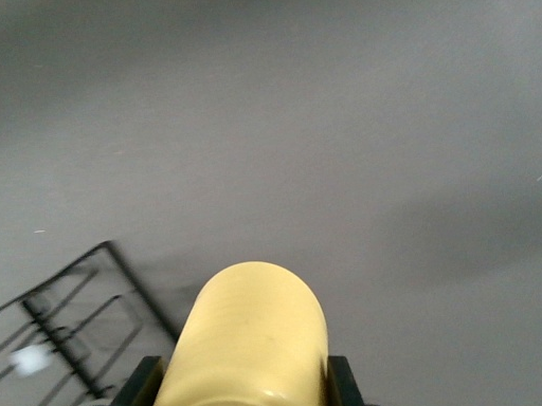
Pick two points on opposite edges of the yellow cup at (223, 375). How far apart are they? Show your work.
True span ≈ 5.5 cm
Opposite edges: (165, 375), (325, 375)
Apparent span = 325 - 165 = 160 px
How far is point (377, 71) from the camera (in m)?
0.353
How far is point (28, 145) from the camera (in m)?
0.414
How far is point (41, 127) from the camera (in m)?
0.407
